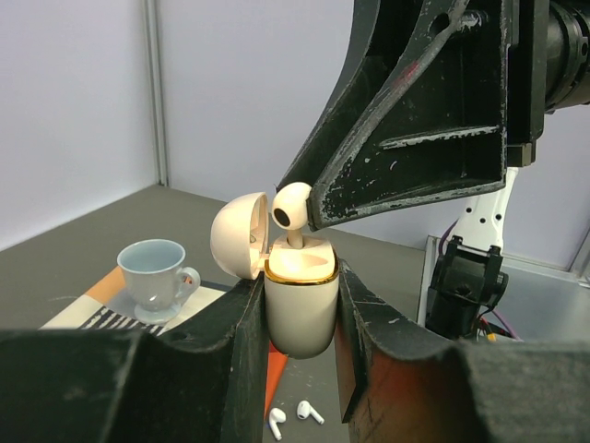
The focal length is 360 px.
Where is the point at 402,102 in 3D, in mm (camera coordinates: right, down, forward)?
(37, -42, 128)

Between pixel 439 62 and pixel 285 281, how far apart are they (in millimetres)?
100

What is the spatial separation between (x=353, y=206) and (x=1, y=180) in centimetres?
74.6

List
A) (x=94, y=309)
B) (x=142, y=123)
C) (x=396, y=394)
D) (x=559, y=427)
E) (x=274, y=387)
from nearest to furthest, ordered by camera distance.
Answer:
(x=559, y=427) < (x=396, y=394) < (x=274, y=387) < (x=94, y=309) < (x=142, y=123)

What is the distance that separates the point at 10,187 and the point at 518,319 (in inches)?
35.99

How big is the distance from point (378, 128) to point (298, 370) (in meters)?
0.401

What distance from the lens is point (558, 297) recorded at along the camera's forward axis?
25.73 inches

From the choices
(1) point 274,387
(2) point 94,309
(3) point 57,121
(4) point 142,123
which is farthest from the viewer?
(4) point 142,123

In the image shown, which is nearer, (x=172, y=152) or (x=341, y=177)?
(x=341, y=177)

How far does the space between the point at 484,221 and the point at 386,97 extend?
399 millimetres

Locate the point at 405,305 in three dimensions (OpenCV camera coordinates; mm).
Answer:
(177, 139, 602)

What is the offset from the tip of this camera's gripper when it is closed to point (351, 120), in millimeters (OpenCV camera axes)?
(21, -63, 5)

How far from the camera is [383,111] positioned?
4.79 inches

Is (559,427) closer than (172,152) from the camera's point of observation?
Yes

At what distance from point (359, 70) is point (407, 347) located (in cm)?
14.0

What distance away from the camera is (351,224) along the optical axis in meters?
0.866

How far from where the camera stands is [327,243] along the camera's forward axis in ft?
0.411

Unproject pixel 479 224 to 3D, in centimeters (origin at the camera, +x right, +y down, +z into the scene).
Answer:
(23.1, 0.3, 46.0)

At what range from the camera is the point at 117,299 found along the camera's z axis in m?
0.528

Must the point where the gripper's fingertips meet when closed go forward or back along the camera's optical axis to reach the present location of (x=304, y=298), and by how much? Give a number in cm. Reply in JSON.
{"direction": "back", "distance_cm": 4.9}

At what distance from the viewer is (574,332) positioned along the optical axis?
0.570 m

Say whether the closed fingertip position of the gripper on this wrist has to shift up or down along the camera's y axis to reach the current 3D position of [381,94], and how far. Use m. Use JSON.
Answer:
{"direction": "up", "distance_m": 0.064}

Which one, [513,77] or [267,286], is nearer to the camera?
[267,286]

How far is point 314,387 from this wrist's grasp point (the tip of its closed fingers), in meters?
0.341

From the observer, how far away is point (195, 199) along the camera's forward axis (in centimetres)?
90.0

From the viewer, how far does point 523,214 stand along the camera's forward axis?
728 mm

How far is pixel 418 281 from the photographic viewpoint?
66.6 centimetres
